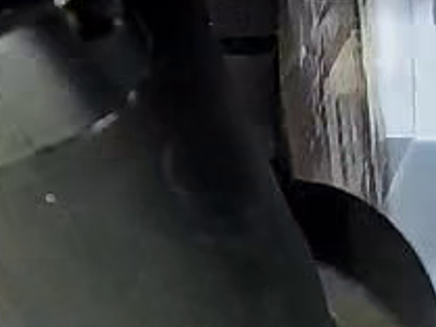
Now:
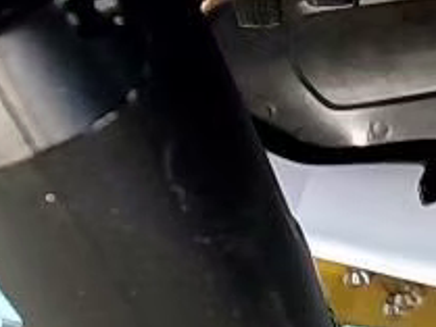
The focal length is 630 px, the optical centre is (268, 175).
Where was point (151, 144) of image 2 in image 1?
on the gripper
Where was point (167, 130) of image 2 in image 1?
on the gripper
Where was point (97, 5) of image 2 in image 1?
on the gripper
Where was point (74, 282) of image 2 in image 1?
on the gripper
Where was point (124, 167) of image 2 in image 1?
on the gripper
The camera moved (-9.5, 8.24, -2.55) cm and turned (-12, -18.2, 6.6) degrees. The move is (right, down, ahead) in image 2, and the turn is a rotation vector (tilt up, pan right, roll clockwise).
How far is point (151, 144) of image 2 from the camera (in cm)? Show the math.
In image 1: it moves with the camera, so can't triangulate
Estimated depth ≈ 5.4 cm
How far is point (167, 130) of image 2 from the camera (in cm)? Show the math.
In image 1: it moves with the camera, so can't triangulate
Estimated depth ≈ 5.5 cm
